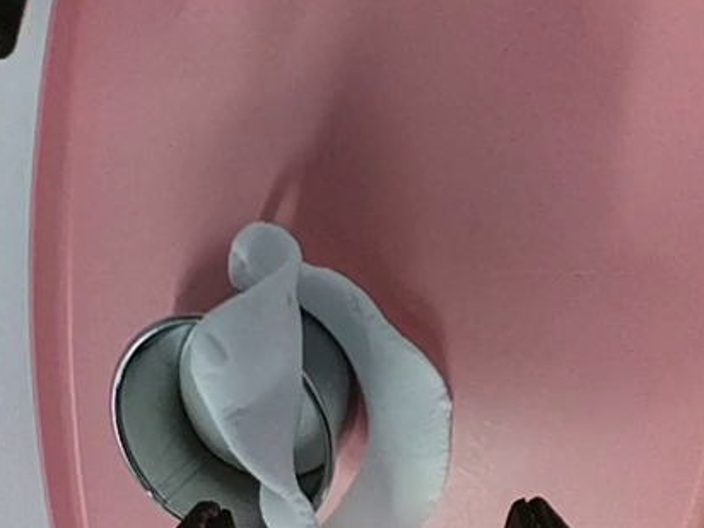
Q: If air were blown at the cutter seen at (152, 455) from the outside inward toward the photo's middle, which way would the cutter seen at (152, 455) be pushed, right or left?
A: right
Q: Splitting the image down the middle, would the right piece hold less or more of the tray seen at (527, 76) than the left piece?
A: more
